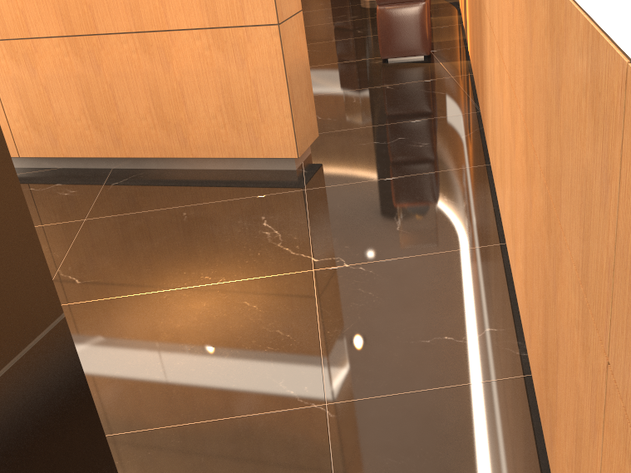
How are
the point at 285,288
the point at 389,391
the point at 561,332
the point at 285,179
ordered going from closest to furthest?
the point at 561,332, the point at 389,391, the point at 285,288, the point at 285,179

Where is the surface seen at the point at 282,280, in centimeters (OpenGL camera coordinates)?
(-16, -21, -351)

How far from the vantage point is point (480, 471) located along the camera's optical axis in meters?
2.28

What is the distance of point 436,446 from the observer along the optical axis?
2404 millimetres

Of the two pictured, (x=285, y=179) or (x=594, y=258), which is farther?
(x=285, y=179)

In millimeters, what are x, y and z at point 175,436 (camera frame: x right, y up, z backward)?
(-497, -707, -2628)

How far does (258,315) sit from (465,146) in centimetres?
215

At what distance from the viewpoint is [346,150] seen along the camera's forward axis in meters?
4.96

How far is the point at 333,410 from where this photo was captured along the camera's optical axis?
2.64 metres

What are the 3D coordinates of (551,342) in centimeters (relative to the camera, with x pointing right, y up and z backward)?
(63, -28, -195)

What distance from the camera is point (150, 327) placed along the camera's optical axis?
330 cm

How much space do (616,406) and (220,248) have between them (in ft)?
9.48

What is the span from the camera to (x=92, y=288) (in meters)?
3.68

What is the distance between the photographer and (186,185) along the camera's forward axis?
4.76 metres

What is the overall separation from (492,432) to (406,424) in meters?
0.29

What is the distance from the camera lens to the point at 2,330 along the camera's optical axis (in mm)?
1451

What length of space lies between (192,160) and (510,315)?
2.70 metres

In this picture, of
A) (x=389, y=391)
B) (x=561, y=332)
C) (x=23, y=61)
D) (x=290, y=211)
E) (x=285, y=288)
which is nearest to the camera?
(x=561, y=332)

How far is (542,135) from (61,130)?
4.01m

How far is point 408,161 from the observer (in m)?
4.65

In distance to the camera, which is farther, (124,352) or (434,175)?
(434,175)

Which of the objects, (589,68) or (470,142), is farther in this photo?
(470,142)

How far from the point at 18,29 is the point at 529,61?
3833 mm
